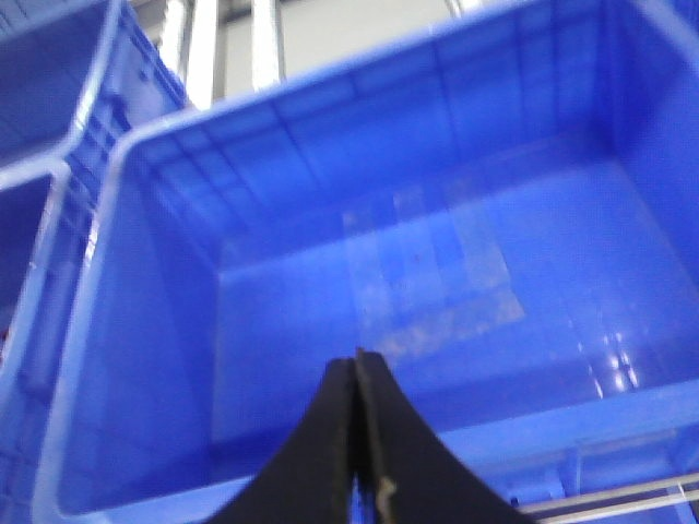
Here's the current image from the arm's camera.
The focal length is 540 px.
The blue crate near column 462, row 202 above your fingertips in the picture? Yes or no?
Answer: Yes
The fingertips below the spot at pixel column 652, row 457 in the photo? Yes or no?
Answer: No
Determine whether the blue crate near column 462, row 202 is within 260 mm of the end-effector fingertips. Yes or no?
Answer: No
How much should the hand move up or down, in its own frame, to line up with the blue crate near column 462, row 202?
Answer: Down by 67 mm
